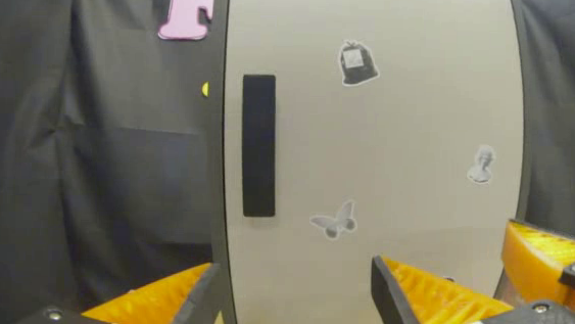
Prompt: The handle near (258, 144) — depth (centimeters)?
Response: 38.0 centimeters

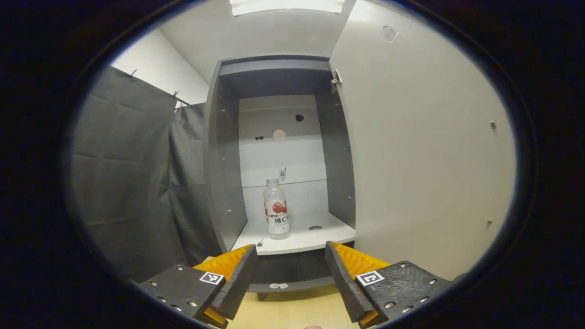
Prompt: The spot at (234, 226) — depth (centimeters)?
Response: 45.8 centimeters

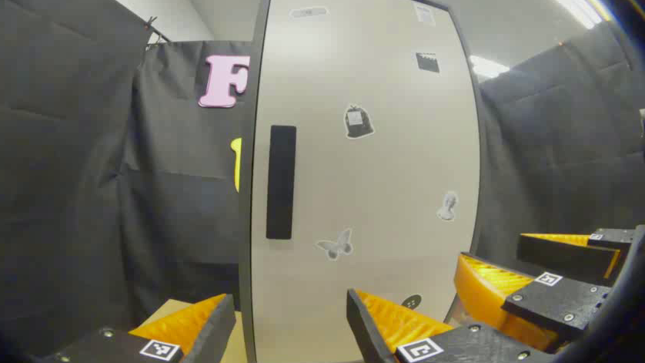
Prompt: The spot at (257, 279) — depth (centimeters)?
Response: 36.8 centimeters

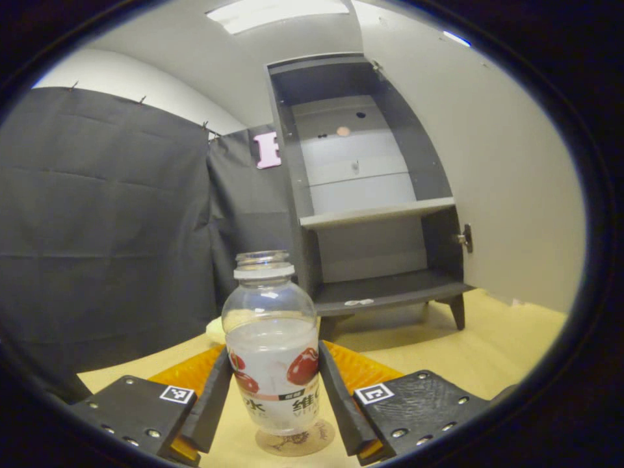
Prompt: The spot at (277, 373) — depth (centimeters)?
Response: 8.7 centimeters

